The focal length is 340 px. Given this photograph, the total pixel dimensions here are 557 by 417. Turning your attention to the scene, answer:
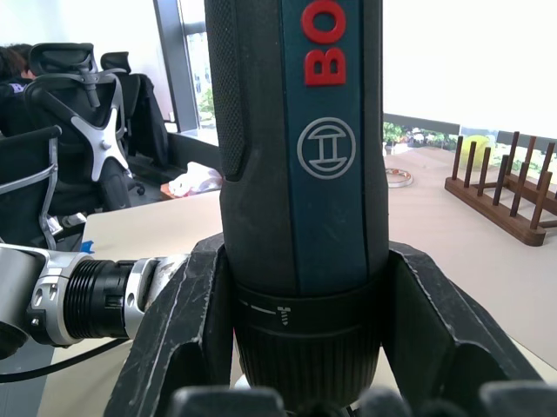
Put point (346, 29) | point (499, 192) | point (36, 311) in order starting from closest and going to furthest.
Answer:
point (346, 29) < point (36, 311) < point (499, 192)

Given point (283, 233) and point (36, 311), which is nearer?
point (283, 233)

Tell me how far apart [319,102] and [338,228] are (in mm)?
25

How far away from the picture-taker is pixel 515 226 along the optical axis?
0.431 m

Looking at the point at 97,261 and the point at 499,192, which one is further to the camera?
the point at 499,192

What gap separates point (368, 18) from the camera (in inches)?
2.43

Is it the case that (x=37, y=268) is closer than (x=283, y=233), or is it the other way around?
(x=283, y=233)

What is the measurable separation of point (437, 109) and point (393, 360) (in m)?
0.945

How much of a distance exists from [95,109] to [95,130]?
0.097m

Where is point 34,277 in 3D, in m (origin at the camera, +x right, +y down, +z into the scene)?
(-0.179, 0.053, 0.233)

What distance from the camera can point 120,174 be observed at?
154.1 cm

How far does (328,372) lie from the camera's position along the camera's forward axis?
76 millimetres

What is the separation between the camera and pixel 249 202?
0.068 meters

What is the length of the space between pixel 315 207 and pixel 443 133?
0.916 m

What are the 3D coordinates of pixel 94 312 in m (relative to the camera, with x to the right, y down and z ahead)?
(-0.135, 0.078, 0.233)

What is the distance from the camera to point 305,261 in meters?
0.068

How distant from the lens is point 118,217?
1.811 feet

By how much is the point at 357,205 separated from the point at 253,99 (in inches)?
1.13

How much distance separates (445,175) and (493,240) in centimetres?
24.4

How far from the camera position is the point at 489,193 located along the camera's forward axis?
536 mm

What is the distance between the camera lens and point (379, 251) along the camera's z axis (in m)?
0.074

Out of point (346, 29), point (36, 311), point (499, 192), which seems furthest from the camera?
point (499, 192)

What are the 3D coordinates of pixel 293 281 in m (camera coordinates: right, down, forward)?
(0.002, 0.016, 0.069)
